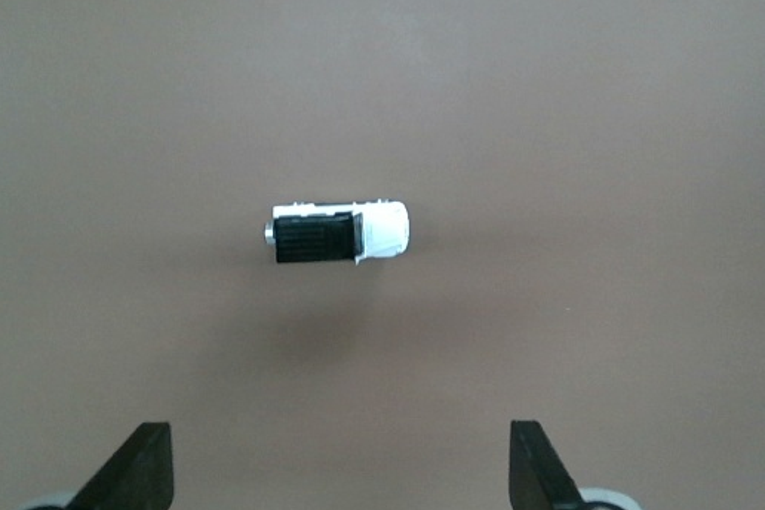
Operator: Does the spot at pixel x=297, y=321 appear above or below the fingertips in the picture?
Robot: Above.
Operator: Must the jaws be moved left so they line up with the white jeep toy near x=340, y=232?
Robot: Yes.
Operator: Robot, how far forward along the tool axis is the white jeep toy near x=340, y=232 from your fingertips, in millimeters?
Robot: 343 mm.
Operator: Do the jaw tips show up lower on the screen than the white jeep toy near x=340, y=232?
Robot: Yes.
